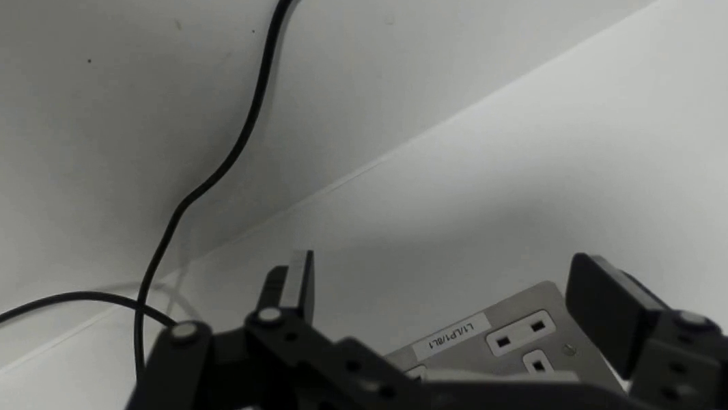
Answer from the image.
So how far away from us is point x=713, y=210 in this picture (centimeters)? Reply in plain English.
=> The camera is separated from point x=713, y=210 by 27.6 cm.
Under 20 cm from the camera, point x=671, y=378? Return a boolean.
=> True
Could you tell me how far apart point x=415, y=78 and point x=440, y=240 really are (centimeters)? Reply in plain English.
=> Point x=415, y=78 and point x=440, y=240 sit about 12.5 cm from each other.
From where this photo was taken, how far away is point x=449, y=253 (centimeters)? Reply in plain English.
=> The camera is separated from point x=449, y=253 by 33.3 cm.
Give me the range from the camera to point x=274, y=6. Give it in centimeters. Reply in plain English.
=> From the viewpoint of this photo, point x=274, y=6 is 29.4 cm away.
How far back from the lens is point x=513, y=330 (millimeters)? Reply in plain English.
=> In camera coordinates, point x=513, y=330 has a depth of 286 mm.
